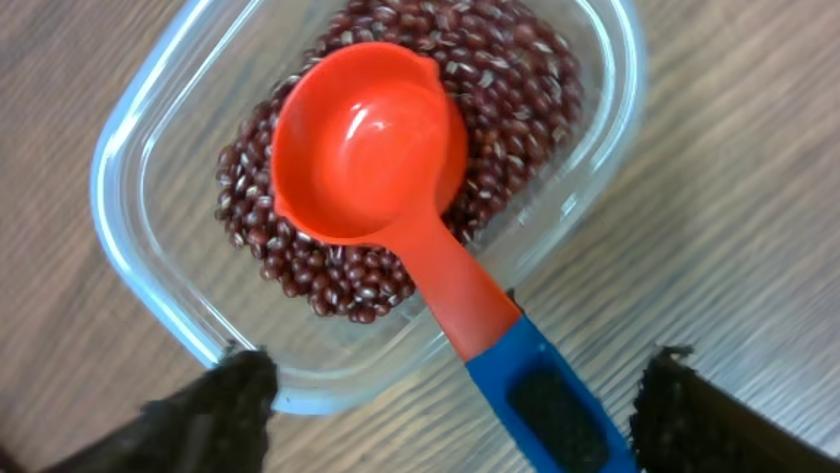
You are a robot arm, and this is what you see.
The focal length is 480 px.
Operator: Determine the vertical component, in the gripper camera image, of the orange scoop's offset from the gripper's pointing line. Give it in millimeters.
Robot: up 26
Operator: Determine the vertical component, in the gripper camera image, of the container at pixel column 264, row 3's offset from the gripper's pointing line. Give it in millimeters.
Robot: up 67
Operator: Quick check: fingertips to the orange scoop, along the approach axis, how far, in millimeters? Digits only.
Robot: 93
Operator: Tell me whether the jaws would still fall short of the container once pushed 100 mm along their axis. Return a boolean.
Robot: true
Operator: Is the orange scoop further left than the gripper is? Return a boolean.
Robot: true
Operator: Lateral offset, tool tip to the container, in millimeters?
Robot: left 87
